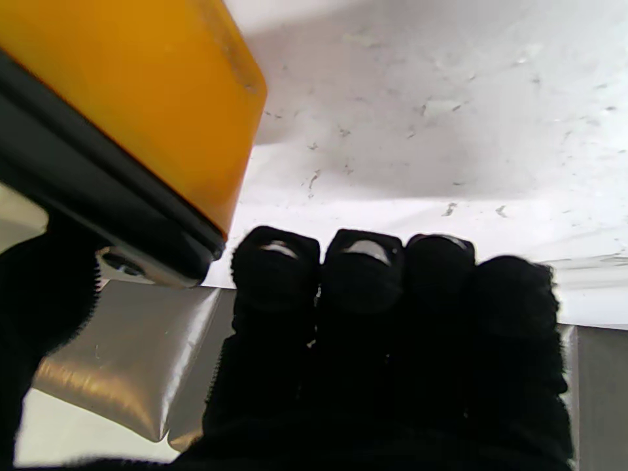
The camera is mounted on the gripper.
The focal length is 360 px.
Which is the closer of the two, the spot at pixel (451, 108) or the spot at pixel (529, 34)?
the spot at pixel (529, 34)
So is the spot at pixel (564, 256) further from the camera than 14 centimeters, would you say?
yes
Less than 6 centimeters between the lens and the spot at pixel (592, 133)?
no
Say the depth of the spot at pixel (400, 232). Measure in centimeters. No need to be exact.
21 centimeters
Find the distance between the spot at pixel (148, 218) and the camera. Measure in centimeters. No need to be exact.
9 centimeters
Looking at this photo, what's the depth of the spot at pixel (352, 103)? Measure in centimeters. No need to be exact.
13 centimeters
